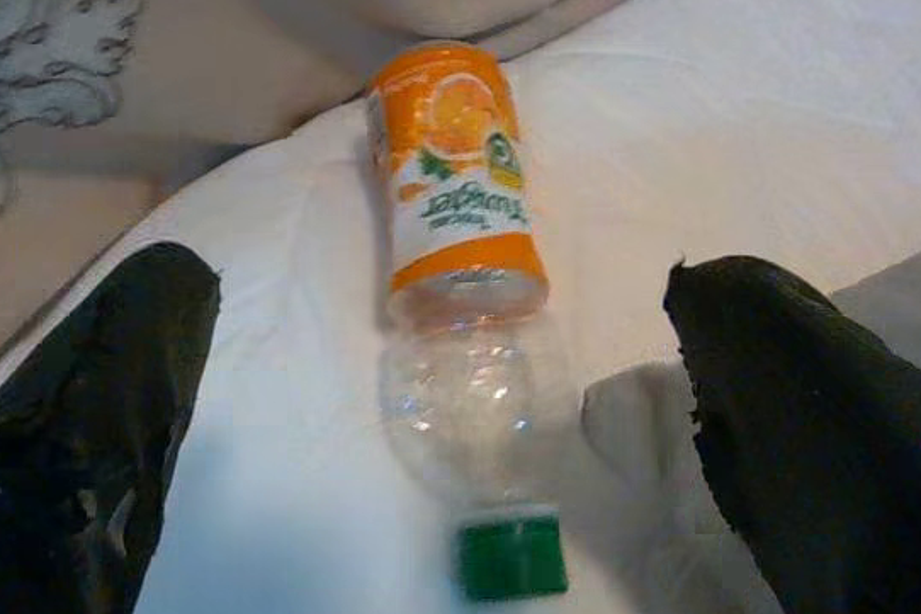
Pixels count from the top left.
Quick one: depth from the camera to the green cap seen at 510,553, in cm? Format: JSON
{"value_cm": 20.6}
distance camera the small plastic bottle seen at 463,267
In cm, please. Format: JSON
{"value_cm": 22.5}
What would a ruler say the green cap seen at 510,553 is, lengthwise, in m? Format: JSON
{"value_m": 0.032}
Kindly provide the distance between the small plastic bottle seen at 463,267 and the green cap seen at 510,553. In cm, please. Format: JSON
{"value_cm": 8.7}
